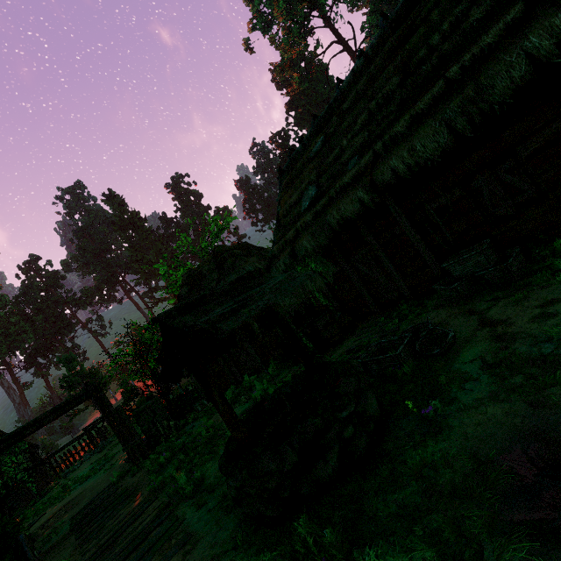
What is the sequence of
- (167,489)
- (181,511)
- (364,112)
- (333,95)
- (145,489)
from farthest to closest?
1. (333,95)
2. (364,112)
3. (145,489)
4. (167,489)
5. (181,511)

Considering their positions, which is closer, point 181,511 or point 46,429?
point 181,511

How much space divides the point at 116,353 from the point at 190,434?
7.28 m

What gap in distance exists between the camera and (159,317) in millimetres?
3764

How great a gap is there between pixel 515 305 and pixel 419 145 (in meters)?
3.90

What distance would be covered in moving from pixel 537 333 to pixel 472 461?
7.30ft

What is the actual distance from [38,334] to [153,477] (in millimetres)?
48523

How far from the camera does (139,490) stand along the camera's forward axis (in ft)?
26.3

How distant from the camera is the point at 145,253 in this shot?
54156 millimetres

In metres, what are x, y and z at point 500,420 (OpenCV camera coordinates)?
(2.25, 1.43, 2.86)

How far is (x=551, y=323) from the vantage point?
3736mm

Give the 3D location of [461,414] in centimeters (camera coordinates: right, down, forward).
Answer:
(210, 155, 325)

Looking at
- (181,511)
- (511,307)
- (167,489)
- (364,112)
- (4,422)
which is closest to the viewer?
(511,307)

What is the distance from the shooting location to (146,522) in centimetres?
577

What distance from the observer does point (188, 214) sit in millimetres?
57062

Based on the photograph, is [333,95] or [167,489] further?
[333,95]

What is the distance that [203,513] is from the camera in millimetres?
4824

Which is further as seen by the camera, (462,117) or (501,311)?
(462,117)

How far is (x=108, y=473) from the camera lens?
503 inches

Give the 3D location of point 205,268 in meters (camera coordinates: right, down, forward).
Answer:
(-3.82, -0.60, 14.29)

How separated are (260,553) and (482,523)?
7.74 feet

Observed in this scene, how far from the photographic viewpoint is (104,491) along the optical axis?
10219 mm

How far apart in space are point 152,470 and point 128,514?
147 centimetres
